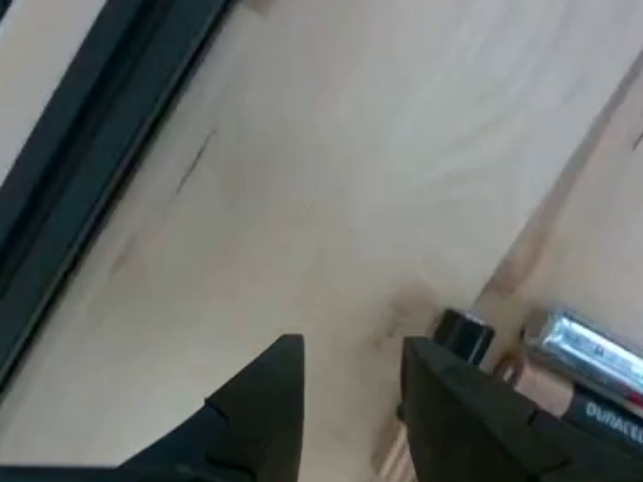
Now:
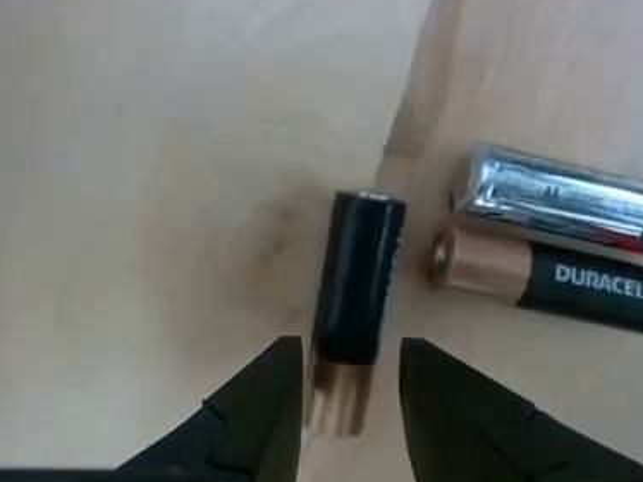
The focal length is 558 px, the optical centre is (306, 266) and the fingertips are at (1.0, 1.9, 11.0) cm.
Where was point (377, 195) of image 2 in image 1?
[478, 319]
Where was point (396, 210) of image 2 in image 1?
[488, 333]
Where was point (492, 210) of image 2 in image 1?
[552, 352]
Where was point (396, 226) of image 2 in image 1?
[486, 344]
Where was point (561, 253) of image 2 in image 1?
[593, 395]
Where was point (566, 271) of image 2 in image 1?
[594, 408]
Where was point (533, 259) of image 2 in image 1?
[574, 393]
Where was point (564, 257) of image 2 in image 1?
[595, 398]
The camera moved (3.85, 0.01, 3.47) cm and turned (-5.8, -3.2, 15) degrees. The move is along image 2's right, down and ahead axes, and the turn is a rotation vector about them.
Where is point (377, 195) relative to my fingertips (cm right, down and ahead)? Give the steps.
In image 1: (478, 319)
Lens distortion: small
Corrected for the turn = (478, 319) rotated by (5.8, 3.2, -15) degrees = (513, 212)
Parallax in x = 513 - 377 = 136 px
Pixels from centre = 513 - 306 = 207 px
Depth = (focal length * move right - pixels from centre * move ahead) / parallax = (558 * 3.85 - 207 * 3.47) / 136 = (2148.3 - 718.29) / 136 = 1430.01 / 136 = 10.5 cm
Right of the camera = (x - centre x) * depth / focal length = (377 - 306) * 10.5 / 558 = 1.3 cm
Down from the camera = (y - centre y) * depth / focal length = (195 - 266) * 10.5 / 558 = -1.3 cm
From the fingertips = (right, down, depth) - fingertips = (1.3, -1.3, 10.5) - (1.0, 1.9, 11.0) = (0.3, -3.2, -0.5) cm
If I closed now, would that point be between the fingertips? no
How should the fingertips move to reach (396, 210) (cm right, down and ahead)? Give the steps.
In image 1: (488, 333)
Lens distortion: small
Corrected for the turn = (488, 333) rotated by (5.8, 3.2, -15) degrees = (526, 223)
Parallax in x = 526 - 396 = 130 px
Pixels from centre = 526 - 306 = 220 px
Depth = (focal length * move right - pixels from centre * move ahead) / parallax = (558 * 3.85 - 220 * 3.47) / 130 = (2148.3 - 763.4) / 130 = 1384.9 / 130 = 10.7 cm
Right of the camera = (x - centre x) * depth / focal length = (396 - 306) * 10.7 / 558 = 1.7 cm
Down from the camera = (y - centre y) * depth / focal length = (210 - 266) * 10.7 / 558 = -1.1 cm
From the fingertips = (right, down, depth) - fingertips = (1.7, -1.1, 10.7) - (1.0, 1.9, 11.0) = (0.7, -3.0, -0.3) cm
If I closed now, would that point be between the fingertips? no
